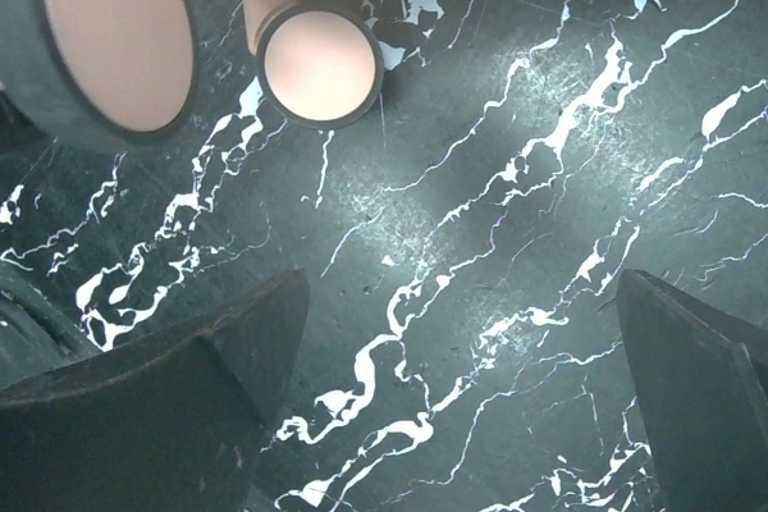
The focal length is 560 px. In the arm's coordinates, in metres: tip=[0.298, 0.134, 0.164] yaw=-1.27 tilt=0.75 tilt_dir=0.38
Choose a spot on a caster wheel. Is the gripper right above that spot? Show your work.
Caster wheel: pixel (81, 16)
Going straight down, the gripper lands at: (481, 211)
Error right in the picture ≈ -0.067 m
Error up in the picture ≈ 0.062 m
Picture right, in the arm's axes = (cos(yaw), sin(yaw)) = (cos(-1.27), sin(-1.27)) = (0.296, -0.955)
Picture up, in the arm's axes = (-sin(yaw), cos(yaw)) = (0.955, 0.296)
Move = error right × picture right + error up × picture up = -0.067 × (0.296, -0.955) + 0.062 × (0.955, 0.296) = (0.039, 0.082) m
Goal = tip + move = (0.298, 0.134) + (0.039, 0.082) = (0.337, 0.216) m
Distance to move = √(0.039² + 0.082²) = 0.091 m
Lined up (within 0.02 m)? 0.091 ≥ 0.02, so no
